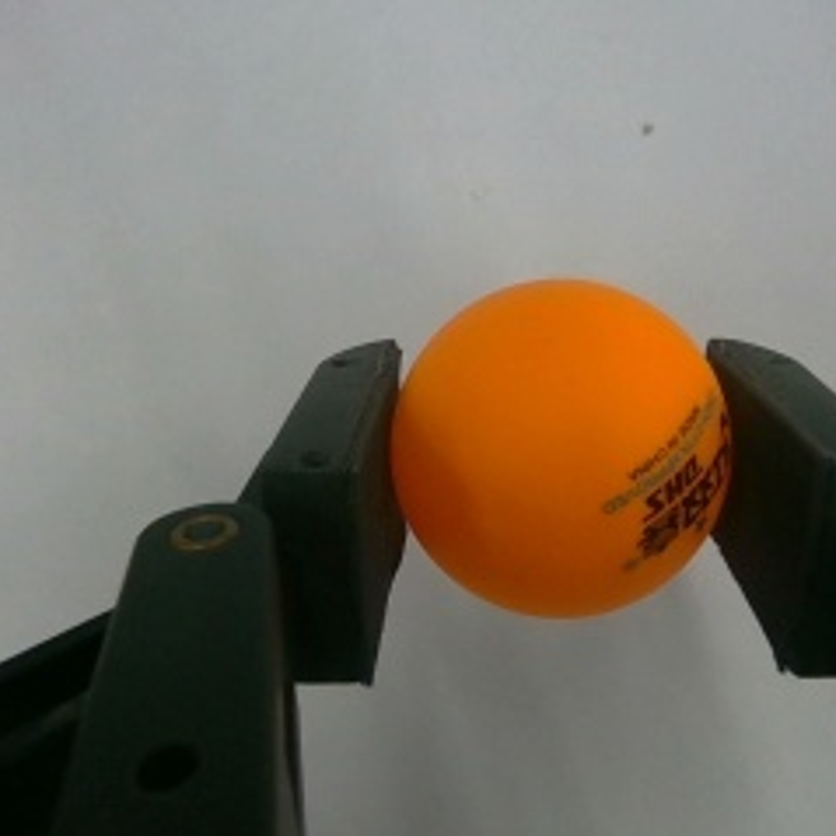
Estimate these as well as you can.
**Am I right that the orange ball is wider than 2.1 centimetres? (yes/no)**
yes

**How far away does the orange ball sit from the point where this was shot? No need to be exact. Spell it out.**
nine centimetres

